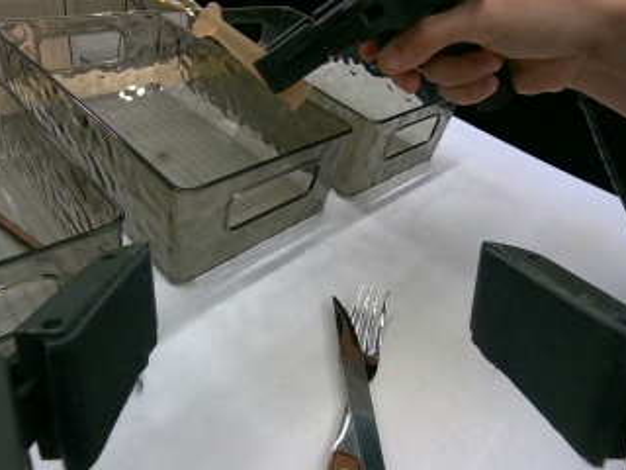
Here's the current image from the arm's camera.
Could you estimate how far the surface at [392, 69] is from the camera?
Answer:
Approximately 23.7 cm
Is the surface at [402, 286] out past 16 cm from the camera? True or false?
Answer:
True
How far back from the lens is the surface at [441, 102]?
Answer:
Approximately 39.6 cm
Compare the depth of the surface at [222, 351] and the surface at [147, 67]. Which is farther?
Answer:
The surface at [147, 67]
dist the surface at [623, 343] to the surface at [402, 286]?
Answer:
Approximately 24.8 cm
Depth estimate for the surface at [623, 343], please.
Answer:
Approximately 6.6 cm
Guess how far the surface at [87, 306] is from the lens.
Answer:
Approximately 6.8 cm
